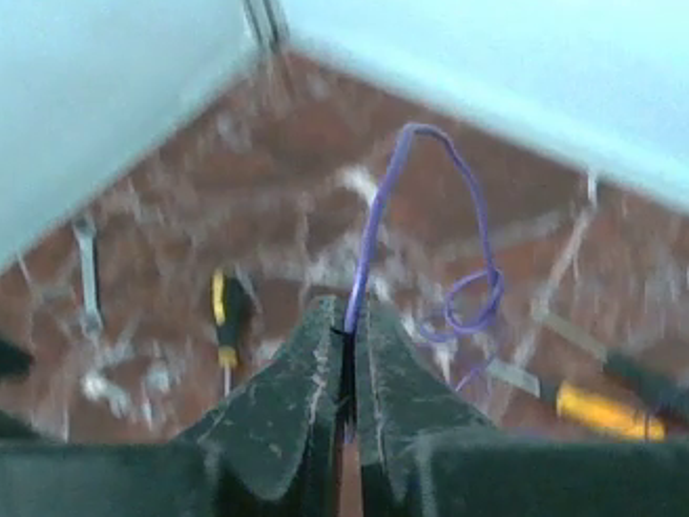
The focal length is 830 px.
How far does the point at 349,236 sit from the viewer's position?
0.728m

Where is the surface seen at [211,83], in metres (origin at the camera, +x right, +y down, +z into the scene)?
(-0.153, -0.201, 0.937)

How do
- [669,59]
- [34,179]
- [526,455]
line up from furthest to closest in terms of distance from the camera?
[34,179], [669,59], [526,455]

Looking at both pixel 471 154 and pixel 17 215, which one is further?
pixel 17 215

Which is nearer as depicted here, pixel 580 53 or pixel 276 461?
pixel 276 461

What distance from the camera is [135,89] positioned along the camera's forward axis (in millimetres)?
878

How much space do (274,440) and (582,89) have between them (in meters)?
0.667

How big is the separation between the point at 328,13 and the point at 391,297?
1.180ft

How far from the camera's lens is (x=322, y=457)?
80 millimetres

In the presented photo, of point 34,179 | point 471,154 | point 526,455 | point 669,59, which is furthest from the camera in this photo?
point 34,179

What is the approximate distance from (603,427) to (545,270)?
14.6cm

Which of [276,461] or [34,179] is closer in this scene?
[276,461]

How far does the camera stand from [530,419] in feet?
1.920

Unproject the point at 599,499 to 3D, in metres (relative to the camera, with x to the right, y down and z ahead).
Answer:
(0.010, 0.009, 0.033)

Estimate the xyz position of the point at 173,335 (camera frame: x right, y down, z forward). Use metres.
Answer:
(-0.143, 0.064, 0.698)

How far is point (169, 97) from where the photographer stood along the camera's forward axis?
0.918 m

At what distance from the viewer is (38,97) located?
80.1cm

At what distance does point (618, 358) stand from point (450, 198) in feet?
0.703

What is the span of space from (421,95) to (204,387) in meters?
0.366

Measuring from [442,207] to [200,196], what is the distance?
23.7 centimetres

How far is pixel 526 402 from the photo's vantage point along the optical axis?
59.4cm

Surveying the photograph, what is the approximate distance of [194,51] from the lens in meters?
0.914

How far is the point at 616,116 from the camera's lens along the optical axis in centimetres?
68.9
